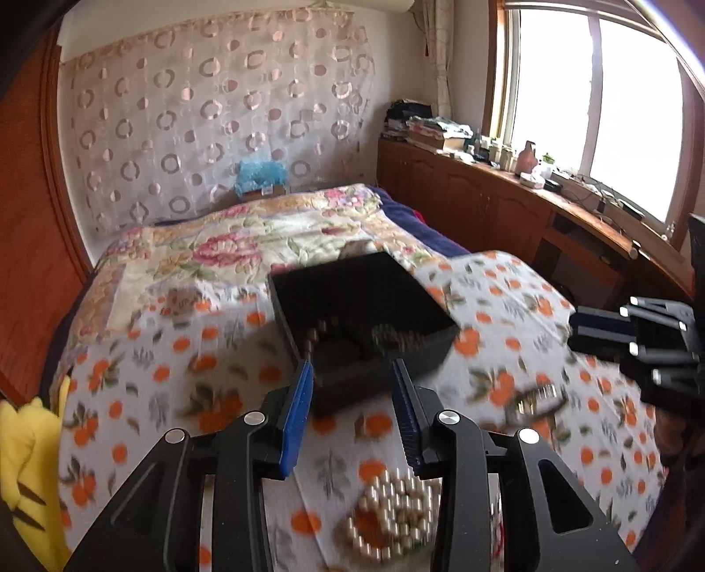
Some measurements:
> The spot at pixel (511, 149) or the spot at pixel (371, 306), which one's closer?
the spot at pixel (371, 306)
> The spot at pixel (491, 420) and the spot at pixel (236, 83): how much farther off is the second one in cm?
105.5 cm
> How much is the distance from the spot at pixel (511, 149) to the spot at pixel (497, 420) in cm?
172.2 cm
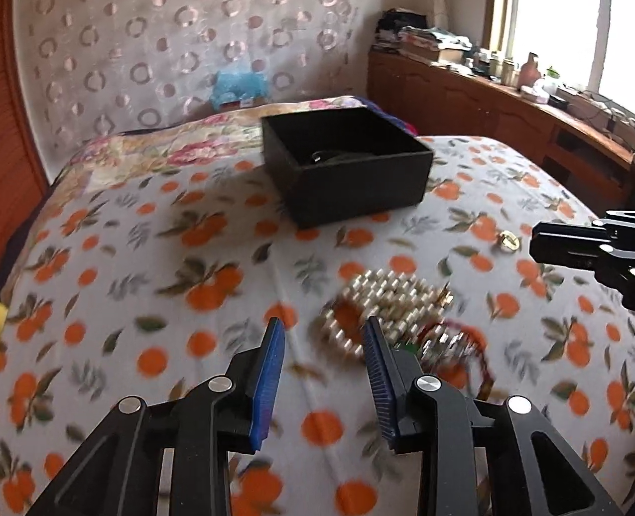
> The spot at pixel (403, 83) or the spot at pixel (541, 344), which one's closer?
the spot at pixel (541, 344)
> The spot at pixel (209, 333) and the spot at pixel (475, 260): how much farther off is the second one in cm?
5.0 cm
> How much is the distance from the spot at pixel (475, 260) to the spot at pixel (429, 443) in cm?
20.1 cm
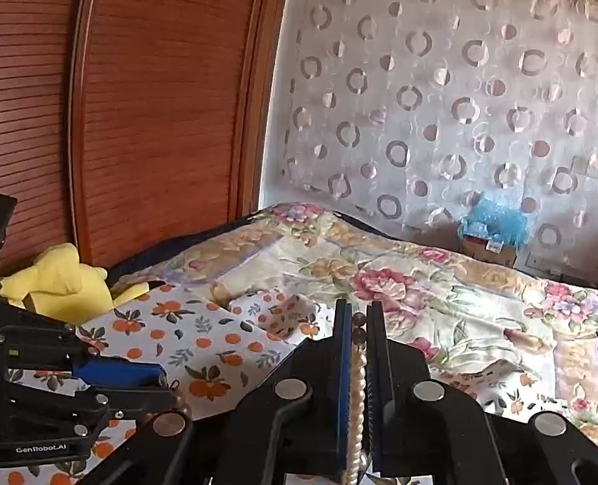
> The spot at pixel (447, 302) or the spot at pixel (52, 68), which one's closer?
the spot at pixel (52, 68)
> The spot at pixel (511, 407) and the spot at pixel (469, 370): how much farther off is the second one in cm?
23.1 cm
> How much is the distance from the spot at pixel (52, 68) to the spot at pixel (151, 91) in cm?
33.2 cm
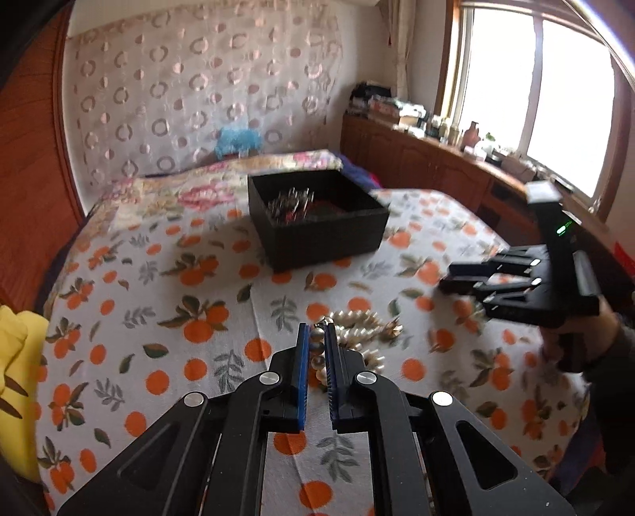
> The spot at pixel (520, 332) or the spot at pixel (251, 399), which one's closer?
the spot at pixel (251, 399)
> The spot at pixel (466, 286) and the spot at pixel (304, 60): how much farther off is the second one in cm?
124.2 cm
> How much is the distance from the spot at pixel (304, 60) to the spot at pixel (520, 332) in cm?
222.6 cm
